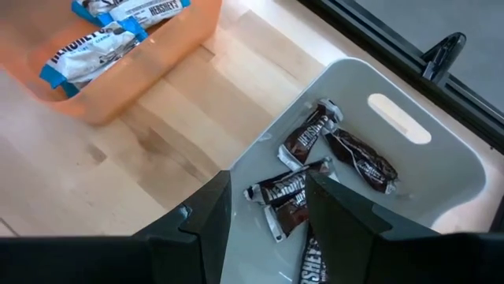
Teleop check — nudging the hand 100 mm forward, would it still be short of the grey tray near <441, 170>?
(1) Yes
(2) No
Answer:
2
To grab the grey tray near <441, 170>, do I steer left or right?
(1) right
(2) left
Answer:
1
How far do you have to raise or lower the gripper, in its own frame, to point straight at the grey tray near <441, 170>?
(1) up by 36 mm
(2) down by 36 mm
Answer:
2
